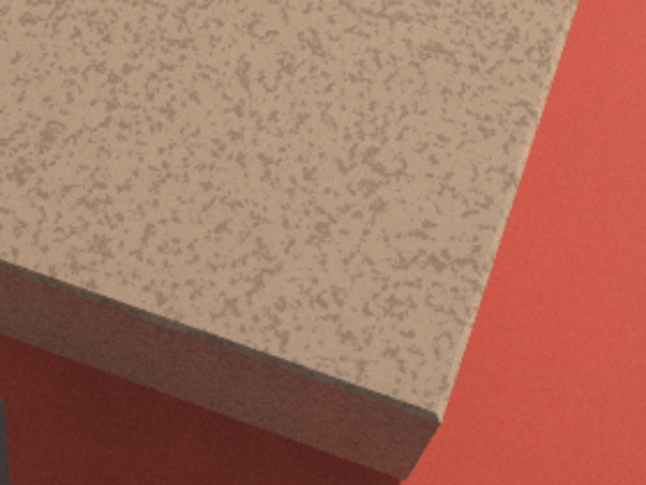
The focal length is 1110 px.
1. How far is the spot at x=610, y=105 from where the picture was taken, in mm?
About 195 mm
2. What's the distance from my viewpoint to the spot at x=349, y=58, in mm?
About 130 mm
3. Does the camera see the spot at x=130, y=229 at a greater distance than the spot at x=153, y=451?
No
4. depth of the spot at x=559, y=151
(Unit: mm)
About 192 mm
